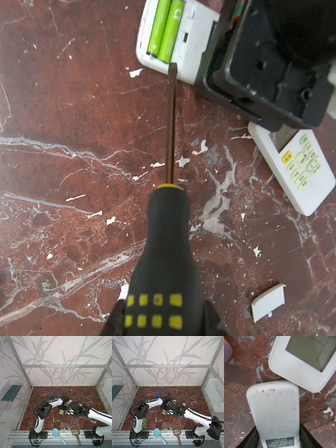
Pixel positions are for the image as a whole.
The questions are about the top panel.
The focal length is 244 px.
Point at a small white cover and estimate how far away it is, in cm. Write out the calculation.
Position in the image: (267, 302)
Edge pixels: (251, 313), (284, 290)
Apparent size = √((284 − 251)² + (313 − 290)²) = 40 px
Real size ≈ 5.0 cm
Distance from the camera = focal length × real size ÷ apparent size = 244 × 5.0 ÷ 40 = 30.5 cm
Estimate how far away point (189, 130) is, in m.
0.223
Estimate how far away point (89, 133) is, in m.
0.193
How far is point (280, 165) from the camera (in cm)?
24.5
